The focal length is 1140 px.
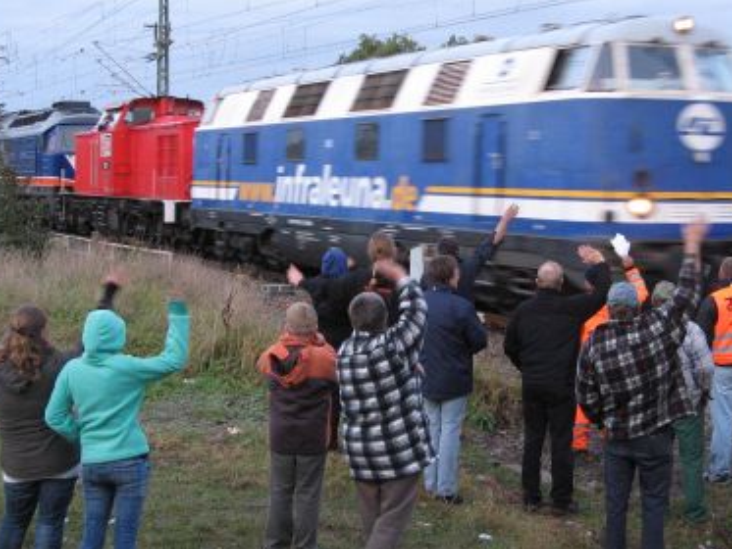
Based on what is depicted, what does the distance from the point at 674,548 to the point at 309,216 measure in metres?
11.8

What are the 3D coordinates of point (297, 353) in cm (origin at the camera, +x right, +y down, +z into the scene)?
(-39, 45, 651)

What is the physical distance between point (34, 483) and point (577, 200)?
25.9ft

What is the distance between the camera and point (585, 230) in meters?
12.6

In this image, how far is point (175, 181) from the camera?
25.6 m

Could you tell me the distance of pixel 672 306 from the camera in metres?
6.22

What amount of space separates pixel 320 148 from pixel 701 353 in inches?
427

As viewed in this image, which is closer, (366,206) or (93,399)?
(93,399)

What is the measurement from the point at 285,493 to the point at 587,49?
303 inches

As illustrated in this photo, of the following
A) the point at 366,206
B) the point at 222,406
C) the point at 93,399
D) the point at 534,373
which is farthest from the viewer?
the point at 366,206

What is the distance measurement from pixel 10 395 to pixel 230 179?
16.1 metres

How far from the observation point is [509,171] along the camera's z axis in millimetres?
13575

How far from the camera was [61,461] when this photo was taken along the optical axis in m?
6.05

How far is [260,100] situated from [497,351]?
367 inches

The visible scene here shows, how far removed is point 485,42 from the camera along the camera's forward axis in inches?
575

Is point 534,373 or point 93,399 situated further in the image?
point 534,373

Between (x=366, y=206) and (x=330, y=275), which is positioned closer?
(x=330, y=275)

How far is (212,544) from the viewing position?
7.19 metres

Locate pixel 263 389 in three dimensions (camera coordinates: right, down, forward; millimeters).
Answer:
(-1045, 1175, 11747)

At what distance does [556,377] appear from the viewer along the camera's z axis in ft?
25.9

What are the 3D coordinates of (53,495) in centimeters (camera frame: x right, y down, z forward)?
(-165, 117, 608)

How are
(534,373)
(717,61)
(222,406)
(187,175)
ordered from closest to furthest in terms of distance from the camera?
(534,373)
(222,406)
(717,61)
(187,175)

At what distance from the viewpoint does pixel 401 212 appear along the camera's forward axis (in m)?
15.8
